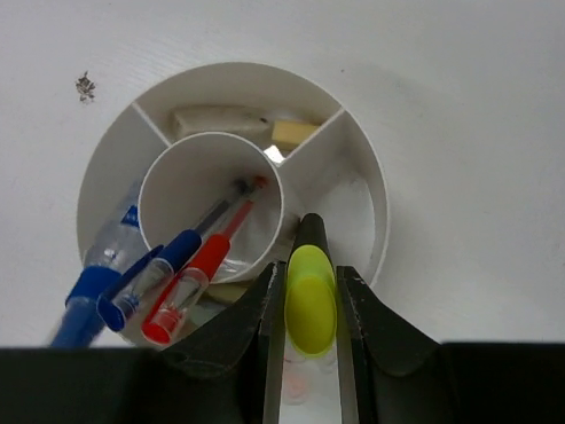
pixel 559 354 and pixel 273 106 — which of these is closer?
pixel 559 354

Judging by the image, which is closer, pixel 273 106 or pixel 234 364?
pixel 234 364

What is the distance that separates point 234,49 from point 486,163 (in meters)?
0.188

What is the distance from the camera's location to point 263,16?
0.319m

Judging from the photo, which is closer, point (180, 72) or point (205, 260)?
point (205, 260)

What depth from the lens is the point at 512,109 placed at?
28.5cm

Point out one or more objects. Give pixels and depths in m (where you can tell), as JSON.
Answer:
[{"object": "yellow-capped highlighter", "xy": [312, 299], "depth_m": 0.126}, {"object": "clear blue-capped tube", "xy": [103, 265]}, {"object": "blue pen", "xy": [155, 271], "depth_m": 0.168}, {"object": "red pen", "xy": [193, 276], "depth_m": 0.170}]

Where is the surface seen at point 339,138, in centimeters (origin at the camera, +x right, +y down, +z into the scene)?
(3.0, -3.9, 23.7)

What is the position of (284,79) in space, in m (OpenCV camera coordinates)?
(0.001, -0.065, 0.221)

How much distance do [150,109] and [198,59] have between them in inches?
4.39

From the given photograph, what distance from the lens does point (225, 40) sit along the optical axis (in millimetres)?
321

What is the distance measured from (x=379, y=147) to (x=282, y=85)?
96mm

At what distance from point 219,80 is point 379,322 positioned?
6.86 inches

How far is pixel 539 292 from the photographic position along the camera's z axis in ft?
0.882

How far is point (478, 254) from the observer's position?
0.277 meters

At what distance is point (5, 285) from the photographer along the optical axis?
0.324 m

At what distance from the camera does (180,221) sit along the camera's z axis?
20.7 cm

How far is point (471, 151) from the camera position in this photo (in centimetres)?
28.6
